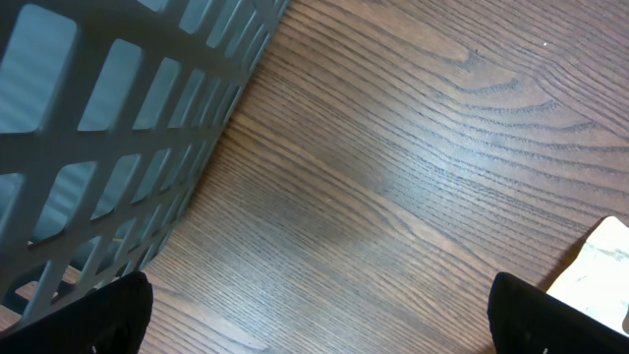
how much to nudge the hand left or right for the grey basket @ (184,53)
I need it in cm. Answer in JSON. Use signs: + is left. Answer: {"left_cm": 4.7}
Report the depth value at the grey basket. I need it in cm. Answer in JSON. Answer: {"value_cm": 11.5}
